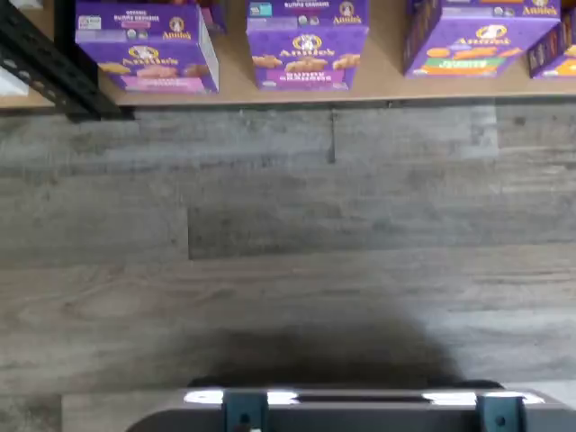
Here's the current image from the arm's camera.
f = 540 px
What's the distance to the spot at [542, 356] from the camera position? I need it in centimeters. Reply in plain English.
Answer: The camera sees the spot at [542, 356] at a depth of 84.6 cm.
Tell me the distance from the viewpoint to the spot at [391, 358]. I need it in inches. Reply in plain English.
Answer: The spot at [391, 358] has a depth from the camera of 33.2 in.
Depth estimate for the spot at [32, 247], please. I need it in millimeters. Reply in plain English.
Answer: The camera sees the spot at [32, 247] at a depth of 860 mm.
